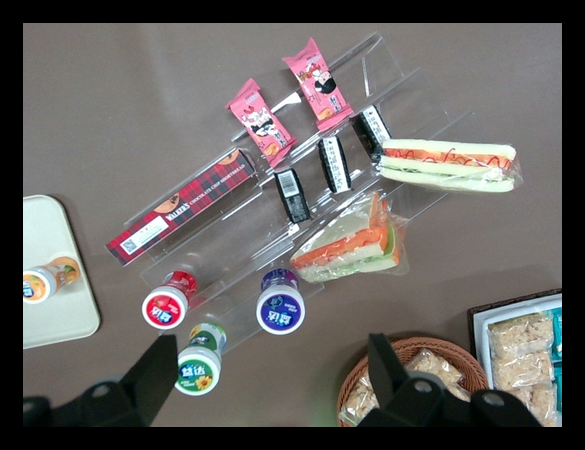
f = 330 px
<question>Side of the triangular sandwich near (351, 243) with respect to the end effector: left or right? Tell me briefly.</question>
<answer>Right, I think.</answer>
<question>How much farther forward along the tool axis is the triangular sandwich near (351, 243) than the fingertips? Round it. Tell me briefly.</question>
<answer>Looks like 0.20 m.</answer>
